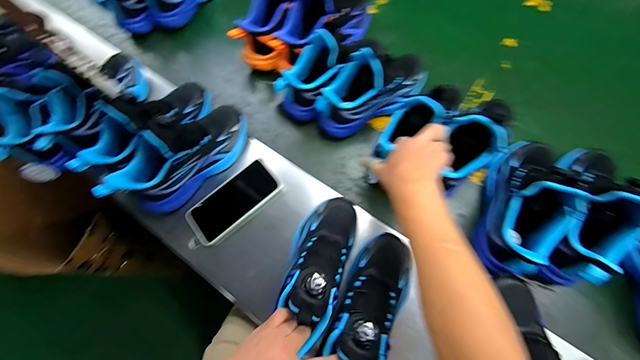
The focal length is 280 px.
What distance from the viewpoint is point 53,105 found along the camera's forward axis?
486mm

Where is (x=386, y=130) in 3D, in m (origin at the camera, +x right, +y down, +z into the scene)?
(0.108, -0.079, 0.450)

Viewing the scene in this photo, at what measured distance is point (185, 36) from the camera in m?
0.67

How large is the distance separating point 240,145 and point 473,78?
0.48m

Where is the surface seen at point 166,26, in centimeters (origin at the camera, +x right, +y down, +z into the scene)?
(-35.8, -35.8, 65.1)

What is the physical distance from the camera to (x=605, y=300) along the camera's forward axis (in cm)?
43.2

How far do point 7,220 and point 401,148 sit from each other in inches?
48.80

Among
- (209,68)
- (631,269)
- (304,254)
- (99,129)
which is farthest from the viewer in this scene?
(209,68)

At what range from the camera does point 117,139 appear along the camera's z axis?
1.628 ft

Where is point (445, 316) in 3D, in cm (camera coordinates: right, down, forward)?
(10.6, 11.5, 23.5)

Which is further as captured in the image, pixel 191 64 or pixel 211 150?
pixel 191 64

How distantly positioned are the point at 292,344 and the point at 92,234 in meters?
0.67

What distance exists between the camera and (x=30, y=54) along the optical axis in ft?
1.97

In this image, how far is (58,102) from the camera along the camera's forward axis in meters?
0.49

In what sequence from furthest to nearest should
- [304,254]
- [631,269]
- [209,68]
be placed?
1. [209,68]
2. [631,269]
3. [304,254]

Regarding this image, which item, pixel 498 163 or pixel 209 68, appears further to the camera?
pixel 209 68

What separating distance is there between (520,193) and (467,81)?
0.946ft

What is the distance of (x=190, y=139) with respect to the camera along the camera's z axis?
1.447 ft

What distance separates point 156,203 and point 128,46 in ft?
1.58

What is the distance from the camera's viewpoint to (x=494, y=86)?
0.55 metres

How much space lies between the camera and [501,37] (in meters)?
0.58

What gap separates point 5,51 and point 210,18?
1.355ft
